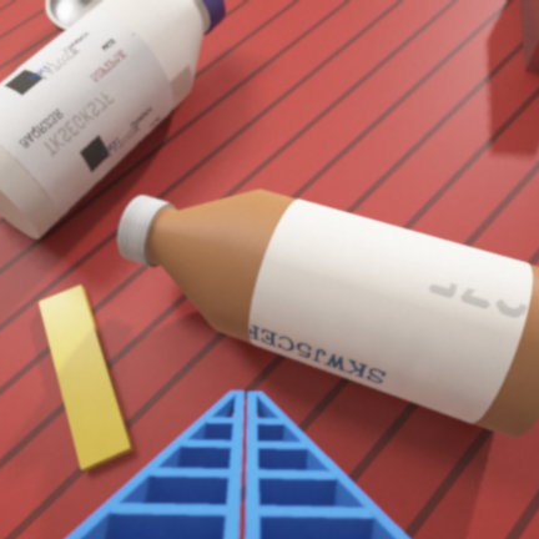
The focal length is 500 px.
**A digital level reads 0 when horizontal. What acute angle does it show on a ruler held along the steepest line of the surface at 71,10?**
35°

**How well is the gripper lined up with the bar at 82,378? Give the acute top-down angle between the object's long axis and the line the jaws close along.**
66°

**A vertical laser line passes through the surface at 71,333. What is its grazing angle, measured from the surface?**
90°

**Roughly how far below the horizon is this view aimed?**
59°

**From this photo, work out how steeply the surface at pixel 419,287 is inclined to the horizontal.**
9°

